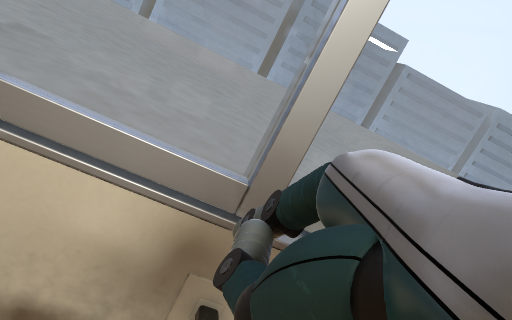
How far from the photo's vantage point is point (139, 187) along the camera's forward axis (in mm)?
452

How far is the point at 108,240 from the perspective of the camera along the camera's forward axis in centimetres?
46.8

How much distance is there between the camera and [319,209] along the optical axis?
125mm

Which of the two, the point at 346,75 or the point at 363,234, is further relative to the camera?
the point at 346,75

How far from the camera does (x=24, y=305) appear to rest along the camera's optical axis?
482mm

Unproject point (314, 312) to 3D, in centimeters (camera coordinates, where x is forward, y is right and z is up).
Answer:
(9.1, 1.3, -3.3)

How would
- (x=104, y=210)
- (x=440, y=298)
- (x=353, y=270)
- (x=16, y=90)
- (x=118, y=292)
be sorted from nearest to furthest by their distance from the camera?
(x=440, y=298), (x=353, y=270), (x=16, y=90), (x=104, y=210), (x=118, y=292)

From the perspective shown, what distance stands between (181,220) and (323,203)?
0.366 metres

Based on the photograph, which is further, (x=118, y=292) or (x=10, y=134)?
(x=118, y=292)

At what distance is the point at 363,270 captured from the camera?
0.086 meters

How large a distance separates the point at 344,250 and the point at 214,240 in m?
0.405

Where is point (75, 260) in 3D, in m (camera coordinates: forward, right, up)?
(0.471, -0.204, -0.114)

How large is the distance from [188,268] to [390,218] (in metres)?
0.433

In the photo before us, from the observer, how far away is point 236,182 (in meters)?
0.475

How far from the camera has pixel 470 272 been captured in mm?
63

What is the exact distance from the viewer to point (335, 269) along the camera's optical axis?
0.088m

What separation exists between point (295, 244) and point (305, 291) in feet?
0.046

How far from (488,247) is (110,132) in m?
0.425

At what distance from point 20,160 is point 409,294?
449 mm

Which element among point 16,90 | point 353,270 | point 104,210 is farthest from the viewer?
point 104,210

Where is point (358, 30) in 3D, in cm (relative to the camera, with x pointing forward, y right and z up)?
(43.6, 10.7, 13.6)

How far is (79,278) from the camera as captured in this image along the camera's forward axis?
1.571 ft
